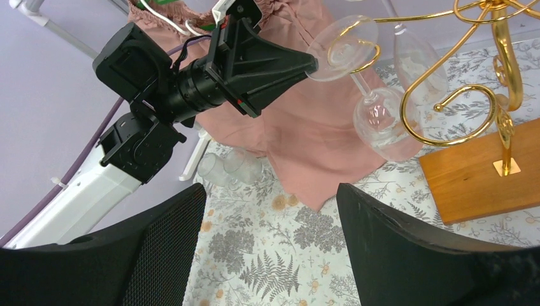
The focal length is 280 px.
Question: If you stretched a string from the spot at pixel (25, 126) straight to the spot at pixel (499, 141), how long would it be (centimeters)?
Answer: About 93.3 centimeters

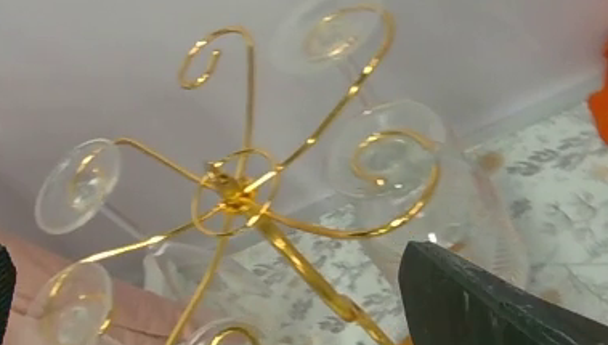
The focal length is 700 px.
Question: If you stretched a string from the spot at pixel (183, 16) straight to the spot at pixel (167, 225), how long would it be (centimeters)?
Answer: About 28.8 centimeters

